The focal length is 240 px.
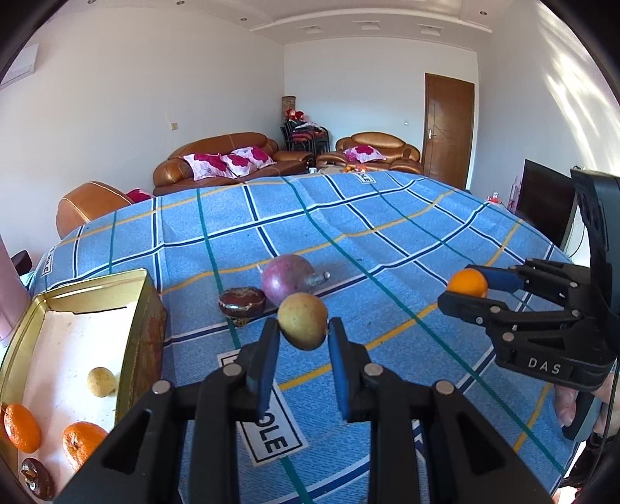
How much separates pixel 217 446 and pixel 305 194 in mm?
367

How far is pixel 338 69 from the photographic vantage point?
3.05 m

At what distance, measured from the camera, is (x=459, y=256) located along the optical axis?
0.28 metres

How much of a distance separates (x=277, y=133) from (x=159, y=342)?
14.349ft

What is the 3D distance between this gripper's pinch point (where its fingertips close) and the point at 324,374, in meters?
0.06

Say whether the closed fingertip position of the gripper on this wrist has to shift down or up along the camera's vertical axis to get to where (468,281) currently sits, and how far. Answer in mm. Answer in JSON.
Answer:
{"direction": "up", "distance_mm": 23}

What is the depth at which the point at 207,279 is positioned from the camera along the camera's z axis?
0.25 meters

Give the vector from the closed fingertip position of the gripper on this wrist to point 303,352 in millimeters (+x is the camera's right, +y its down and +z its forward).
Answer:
(1, 34, 47)

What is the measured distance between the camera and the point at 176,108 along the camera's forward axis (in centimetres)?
202.4

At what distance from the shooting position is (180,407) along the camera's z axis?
0.06m

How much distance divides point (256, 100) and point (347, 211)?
3.84 m

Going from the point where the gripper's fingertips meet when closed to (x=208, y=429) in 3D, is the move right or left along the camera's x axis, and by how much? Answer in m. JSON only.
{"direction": "left", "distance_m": 0.026}

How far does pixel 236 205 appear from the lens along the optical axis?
338 millimetres

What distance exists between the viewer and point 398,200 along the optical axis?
0.40m

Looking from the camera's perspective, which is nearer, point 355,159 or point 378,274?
point 378,274

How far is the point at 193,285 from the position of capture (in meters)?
0.24

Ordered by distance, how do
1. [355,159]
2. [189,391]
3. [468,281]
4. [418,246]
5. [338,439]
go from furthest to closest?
[355,159] > [418,246] > [468,281] > [338,439] > [189,391]

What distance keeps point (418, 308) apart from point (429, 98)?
169.92 inches

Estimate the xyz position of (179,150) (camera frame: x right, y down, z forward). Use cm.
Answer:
(-141.3, -131.6, 221.7)

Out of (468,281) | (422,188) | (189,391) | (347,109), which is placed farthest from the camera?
(347,109)

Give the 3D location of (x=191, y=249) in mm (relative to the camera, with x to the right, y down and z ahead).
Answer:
(-149, -21, 291)

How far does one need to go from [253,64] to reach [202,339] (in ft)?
13.77

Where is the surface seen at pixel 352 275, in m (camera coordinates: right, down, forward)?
(0.055, 0.012, 0.259)

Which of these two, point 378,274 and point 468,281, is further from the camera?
point 378,274

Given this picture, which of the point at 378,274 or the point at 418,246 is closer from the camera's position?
the point at 378,274

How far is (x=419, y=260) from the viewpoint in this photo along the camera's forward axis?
28.2 centimetres

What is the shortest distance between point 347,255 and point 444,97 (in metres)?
4.32
